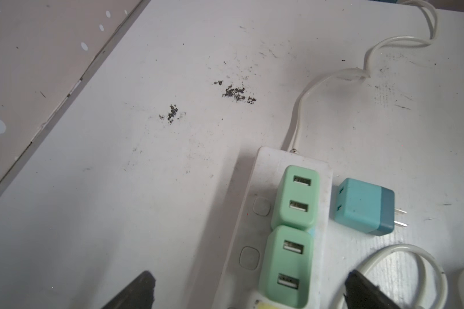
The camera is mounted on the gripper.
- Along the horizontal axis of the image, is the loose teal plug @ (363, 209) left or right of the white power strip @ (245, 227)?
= right
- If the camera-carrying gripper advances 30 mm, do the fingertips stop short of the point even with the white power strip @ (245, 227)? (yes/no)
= yes
